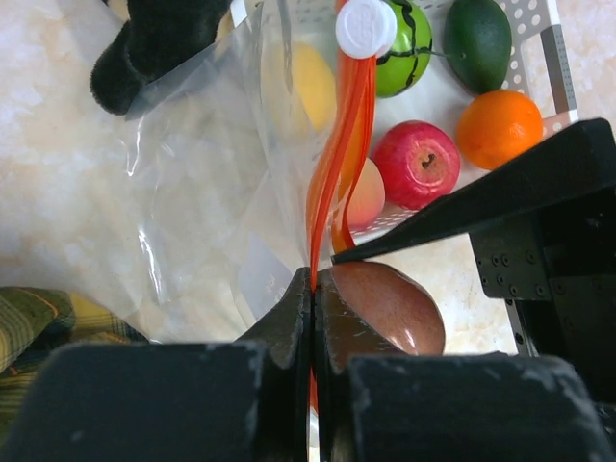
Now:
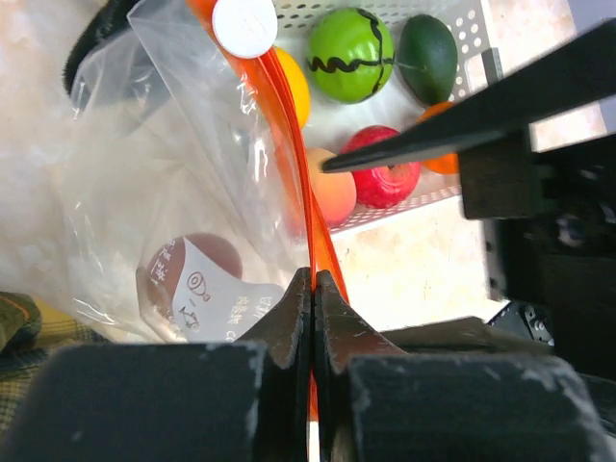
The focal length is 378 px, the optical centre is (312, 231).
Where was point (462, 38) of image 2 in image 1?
[518, 16]
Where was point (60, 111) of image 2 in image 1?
[98, 118]
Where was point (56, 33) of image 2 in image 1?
[95, 45]
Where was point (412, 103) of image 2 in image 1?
[459, 92]
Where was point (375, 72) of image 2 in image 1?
[409, 63]
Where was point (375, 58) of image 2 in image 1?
[409, 48]
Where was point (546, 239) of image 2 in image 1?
moved
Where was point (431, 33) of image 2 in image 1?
[479, 13]
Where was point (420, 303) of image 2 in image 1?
[463, 310]
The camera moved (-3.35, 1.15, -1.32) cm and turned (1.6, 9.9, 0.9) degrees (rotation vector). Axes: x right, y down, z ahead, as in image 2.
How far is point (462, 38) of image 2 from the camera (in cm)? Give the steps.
Match in image 1: (518, 16)
Lens distortion: small
Corrected for the turn = (518, 16) rotated by (-1.6, -9.9, -0.9) degrees = (435, 42)
Parallax in x = 435 - 462 = -27 px
Pixels from centre = 435 - 312 = 123 px
Depth = (focal length * move right - pixels from centre * move ahead) / parallax = (378 * (-3.35) - 123 * (-1.32)) / (-27) = (-1266.3 - (-162.36)) / (-27) = -1103.94 / (-27) = 40.9 cm
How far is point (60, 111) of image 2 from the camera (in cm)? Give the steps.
Match in image 1: (98, 118)
Lens distortion: small
Corrected for the turn = (98, 118) rotated by (-1.6, -9.9, -0.9) degrees = (2, 120)
Parallax in x = 2 - 60 = -58 px
Pixels from centre = 2 - 312 = -310 px
Depth = (focal length * move right - pixels from centre * move ahead) / parallax = (378 * (-3.35) - (-310) * (-1.32)) / (-58) = (-1266.3 - 409.2) / (-58) = -1675.5 / (-58) = 28.9 cm
